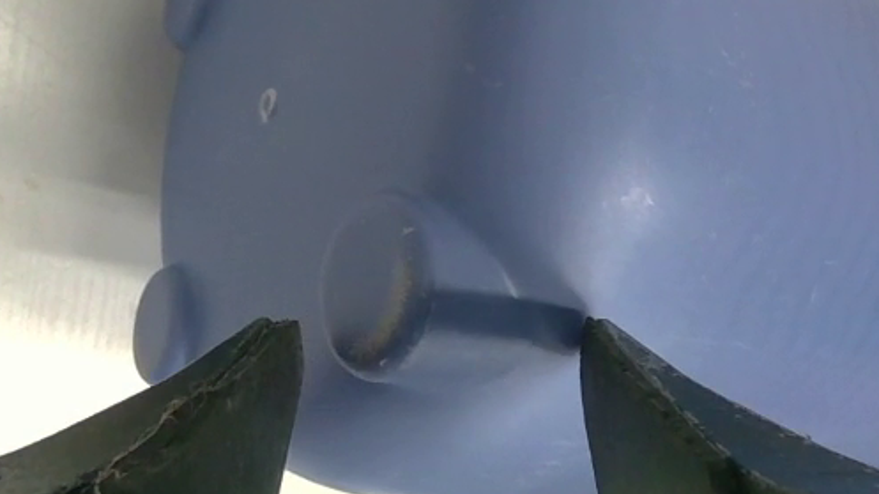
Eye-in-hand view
Prompt: Relative to my fingertips, how far to the side is the container located at 561,101?
1. 0.9 in to the right 2. 0.9 in to the left
Response: 1

Prompt: How far must you still advance to be level with the container located at 561,101?
1. 1.3 in 2. 2.8 in
Response: 1

